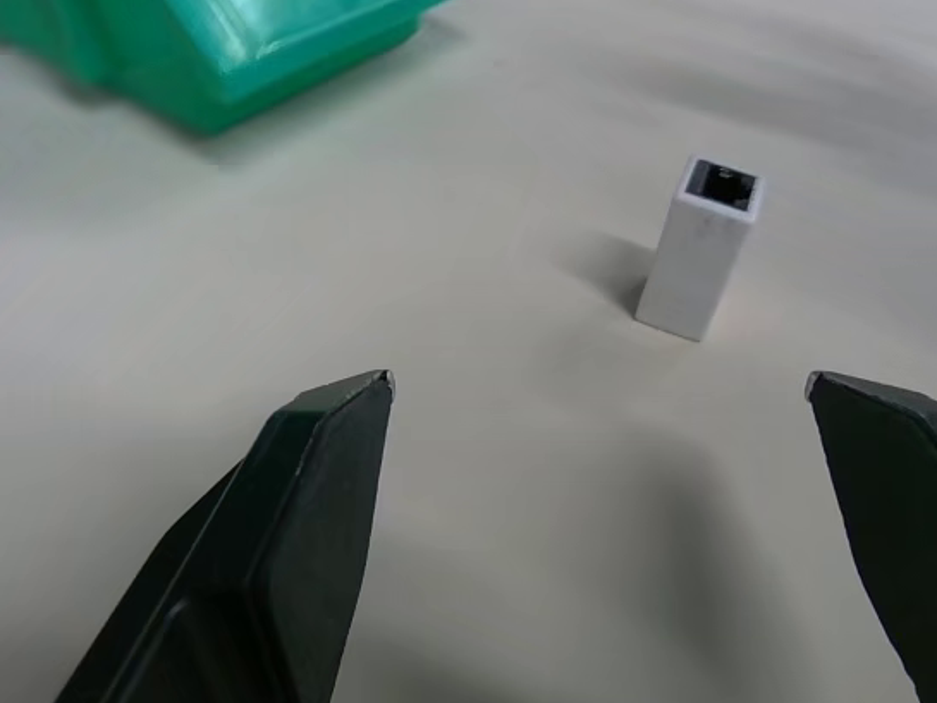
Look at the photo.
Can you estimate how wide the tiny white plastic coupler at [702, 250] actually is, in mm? 16
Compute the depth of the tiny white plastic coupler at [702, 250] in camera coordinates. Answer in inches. 5.5
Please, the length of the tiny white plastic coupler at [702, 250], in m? 0.037
